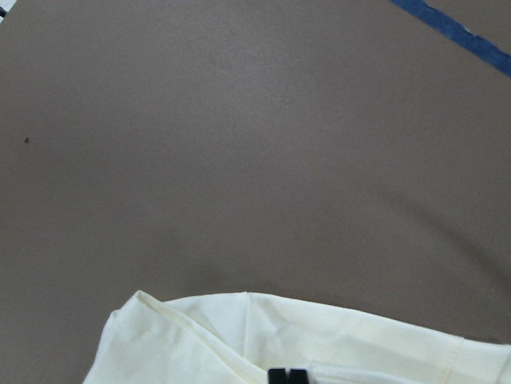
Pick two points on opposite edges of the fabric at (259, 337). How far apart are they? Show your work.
Physical size ≈ 20.5 cm
Endpoints: (101, 337), (462, 337)
Size in the image = 462 - 101 = 361 px
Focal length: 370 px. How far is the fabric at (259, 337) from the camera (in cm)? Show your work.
Depth = focal length * physical size / size in the image = 370 * 20.5 / 361 = 21.0 cm
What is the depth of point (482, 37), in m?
0.202
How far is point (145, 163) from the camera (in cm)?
23.7
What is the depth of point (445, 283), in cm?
19.4
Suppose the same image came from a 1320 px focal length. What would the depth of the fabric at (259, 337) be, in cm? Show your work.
Depth = focal length * physical size / size in the image = 1320 * 20.5 / 361 = 75.0 cm
